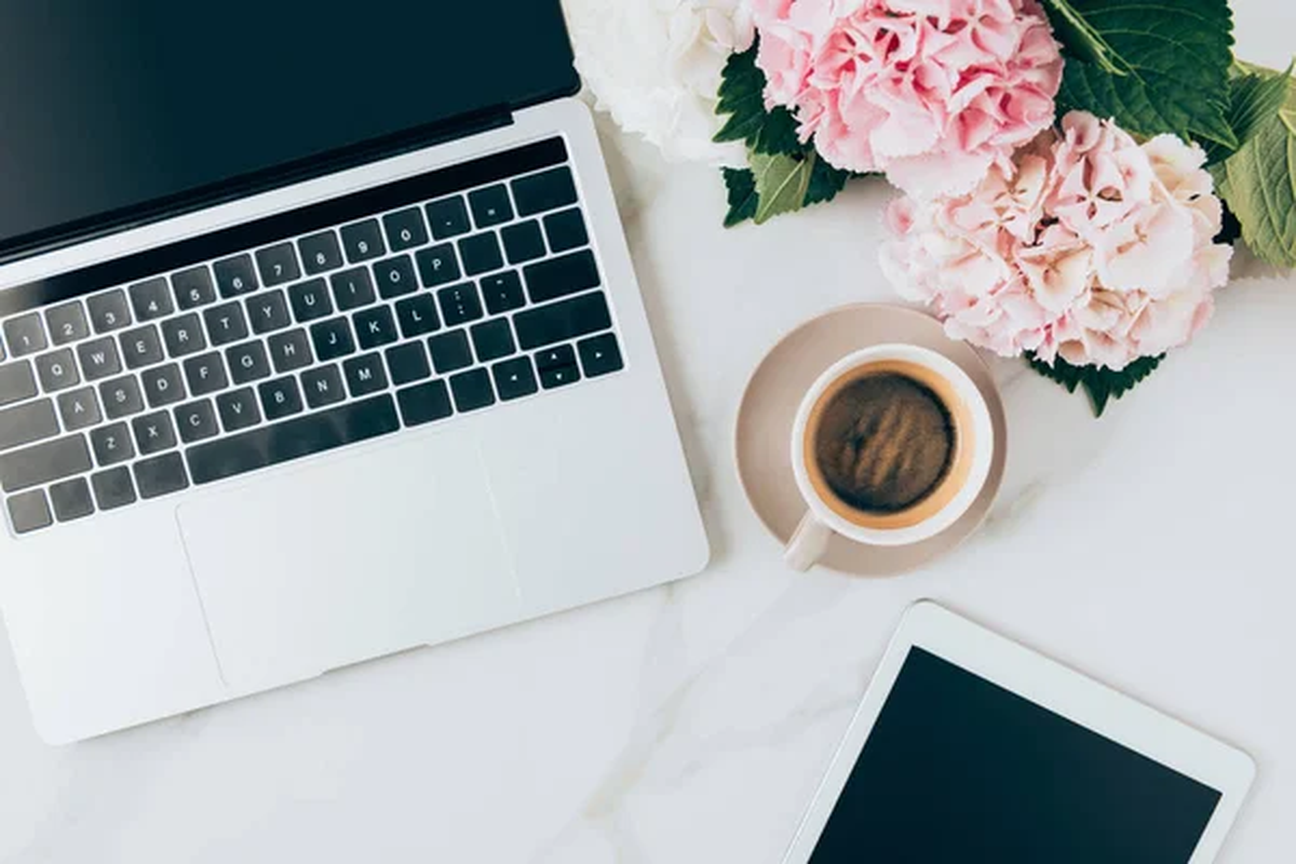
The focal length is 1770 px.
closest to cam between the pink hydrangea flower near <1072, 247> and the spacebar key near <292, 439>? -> pink hydrangea flower
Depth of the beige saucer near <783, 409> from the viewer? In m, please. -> 0.799
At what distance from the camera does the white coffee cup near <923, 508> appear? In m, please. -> 0.784
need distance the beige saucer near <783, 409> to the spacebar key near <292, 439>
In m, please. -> 0.219
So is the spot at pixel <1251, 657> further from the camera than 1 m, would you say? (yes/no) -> no
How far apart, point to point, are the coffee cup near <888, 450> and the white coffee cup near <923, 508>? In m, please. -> 0.030
